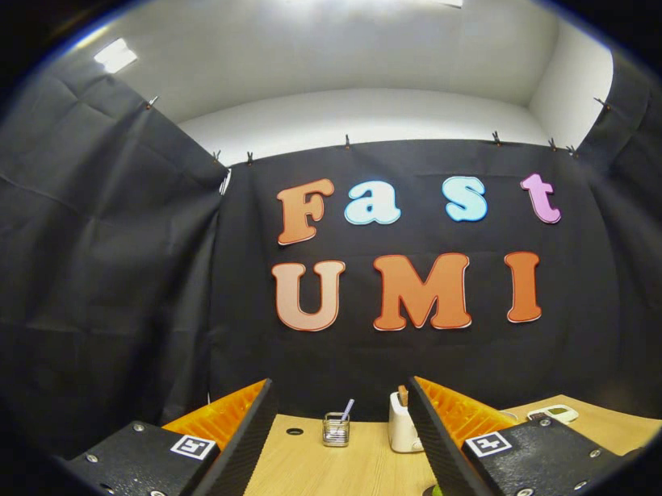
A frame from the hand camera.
Along the camera's viewing axis, the spot at (169, 203) is 0.93 meters out.
Looking at the spot at (318, 158) and the spot at (360, 442), the camera sits closer to the spot at (360, 442).
In camera coordinates, the spot at (339, 138) has a depth of 1.42 meters.
The depth of the spot at (457, 92) is 2.23 meters.
The distance from the camera to the spot at (272, 176) is 1.33 meters.
